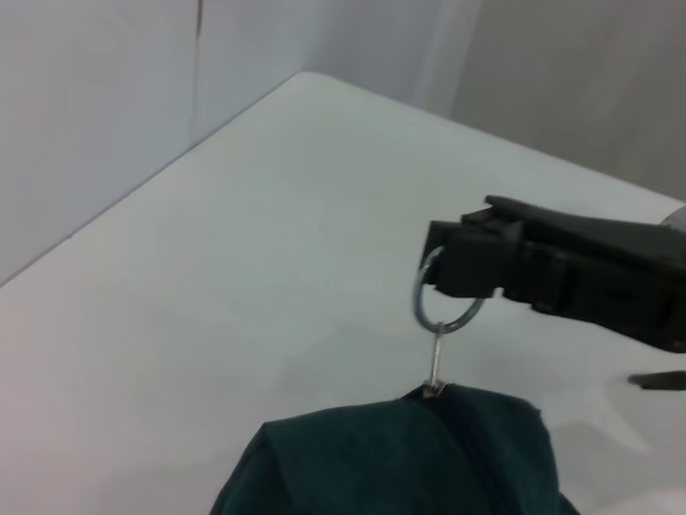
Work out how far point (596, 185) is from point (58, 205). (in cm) 51.1 cm.
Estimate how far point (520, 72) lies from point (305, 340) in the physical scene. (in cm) 123.5 cm.
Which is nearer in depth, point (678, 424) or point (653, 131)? Point (678, 424).
